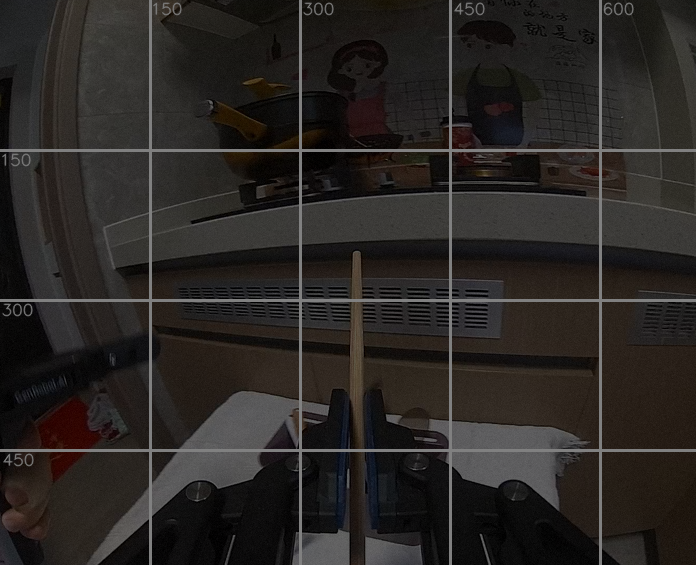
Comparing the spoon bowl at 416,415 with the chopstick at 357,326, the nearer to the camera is the chopstick.
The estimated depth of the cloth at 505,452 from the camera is 35.9 centimetres.
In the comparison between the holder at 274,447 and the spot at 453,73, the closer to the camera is the holder at 274,447.
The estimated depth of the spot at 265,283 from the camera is 49.3 centimetres.
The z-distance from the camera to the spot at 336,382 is 50.9 centimetres.
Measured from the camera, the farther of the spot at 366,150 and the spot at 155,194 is the spot at 366,150.
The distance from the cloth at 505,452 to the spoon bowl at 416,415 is 19.1 centimetres.
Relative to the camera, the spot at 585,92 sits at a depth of 60.2 centimetres.
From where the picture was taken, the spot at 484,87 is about 72.2 centimetres away.
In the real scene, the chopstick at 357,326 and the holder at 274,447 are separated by 24.6 centimetres, point to point.
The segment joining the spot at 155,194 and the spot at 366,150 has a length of 61.5 centimetres.
